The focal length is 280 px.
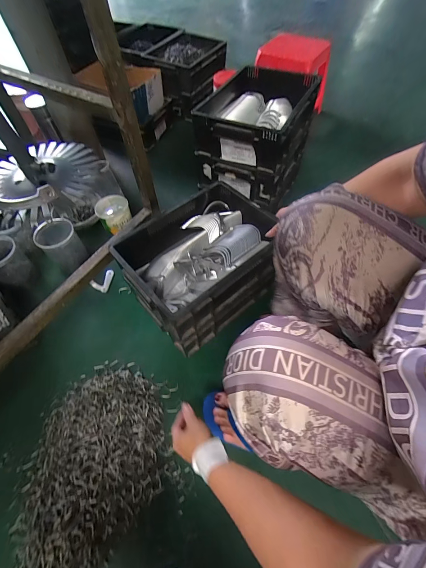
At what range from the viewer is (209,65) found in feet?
3.878

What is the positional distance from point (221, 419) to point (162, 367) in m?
0.183

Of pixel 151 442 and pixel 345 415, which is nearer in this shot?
pixel 345 415

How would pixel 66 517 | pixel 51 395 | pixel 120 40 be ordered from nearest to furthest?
pixel 66 517, pixel 51 395, pixel 120 40

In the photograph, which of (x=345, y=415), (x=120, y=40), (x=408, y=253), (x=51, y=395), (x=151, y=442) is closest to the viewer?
(x=345, y=415)

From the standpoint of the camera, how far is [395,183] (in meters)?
0.365

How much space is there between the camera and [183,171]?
4.061 feet

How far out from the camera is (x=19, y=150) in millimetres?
415

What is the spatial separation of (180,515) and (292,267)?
51.0 cm

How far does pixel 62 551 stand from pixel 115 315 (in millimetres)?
456

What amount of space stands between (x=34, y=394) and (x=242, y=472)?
0.541 meters

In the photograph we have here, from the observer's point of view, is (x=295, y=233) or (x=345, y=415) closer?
(x=345, y=415)

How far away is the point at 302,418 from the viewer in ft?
0.777

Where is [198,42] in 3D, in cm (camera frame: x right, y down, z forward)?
(-6.4, -108.4, 123.8)

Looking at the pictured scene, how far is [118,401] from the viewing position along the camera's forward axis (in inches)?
22.72

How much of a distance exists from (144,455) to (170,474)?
6.8 centimetres

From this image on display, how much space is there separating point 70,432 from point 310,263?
53.9cm

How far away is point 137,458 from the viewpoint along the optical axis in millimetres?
532

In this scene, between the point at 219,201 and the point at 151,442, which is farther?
the point at 219,201

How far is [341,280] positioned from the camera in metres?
0.317

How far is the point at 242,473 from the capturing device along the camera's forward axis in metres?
0.356

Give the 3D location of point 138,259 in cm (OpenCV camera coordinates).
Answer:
(-22.2, -7.2, 82.0)

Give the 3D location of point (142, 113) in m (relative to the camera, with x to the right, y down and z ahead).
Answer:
(-0.275, -0.670, 1.083)
